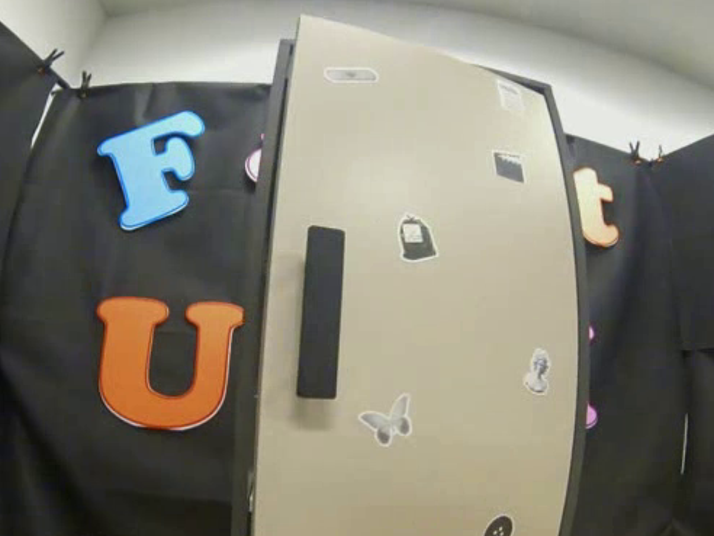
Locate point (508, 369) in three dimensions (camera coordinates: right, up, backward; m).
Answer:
(0.136, -0.097, -0.386)

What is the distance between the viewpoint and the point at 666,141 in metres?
1.260

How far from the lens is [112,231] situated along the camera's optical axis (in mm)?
874

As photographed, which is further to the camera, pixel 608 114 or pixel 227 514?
pixel 608 114

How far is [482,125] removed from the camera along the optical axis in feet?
1.496

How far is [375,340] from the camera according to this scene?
0.335 meters

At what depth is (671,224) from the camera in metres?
1.033

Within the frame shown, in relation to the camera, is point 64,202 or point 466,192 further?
point 64,202

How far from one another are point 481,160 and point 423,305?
0.612ft

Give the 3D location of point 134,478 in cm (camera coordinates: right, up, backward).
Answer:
(-41.3, -42.6, -70.0)

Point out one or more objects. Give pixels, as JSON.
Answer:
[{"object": "black handle", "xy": [318, 313]}]

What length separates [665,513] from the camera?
0.792m

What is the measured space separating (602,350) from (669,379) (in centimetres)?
20.1

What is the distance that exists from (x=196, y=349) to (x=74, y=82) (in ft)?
2.989

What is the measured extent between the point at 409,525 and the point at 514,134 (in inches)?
17.64

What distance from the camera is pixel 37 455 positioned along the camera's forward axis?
0.674 meters

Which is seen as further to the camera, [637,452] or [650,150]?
[650,150]

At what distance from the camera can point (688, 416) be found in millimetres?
865
